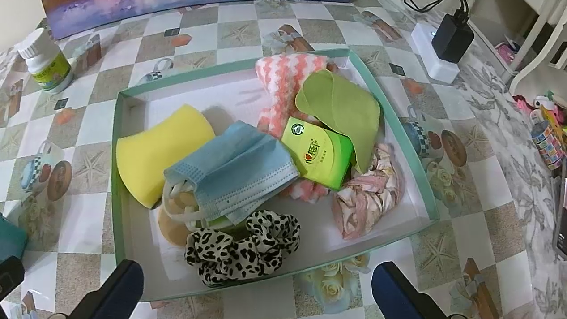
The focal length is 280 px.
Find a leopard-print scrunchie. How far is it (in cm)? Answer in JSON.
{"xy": [221, 258], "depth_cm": 18.5}
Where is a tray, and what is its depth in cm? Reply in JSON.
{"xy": [228, 92], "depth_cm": 31.7}
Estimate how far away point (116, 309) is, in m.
0.081
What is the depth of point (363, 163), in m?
0.230
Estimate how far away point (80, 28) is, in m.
0.407
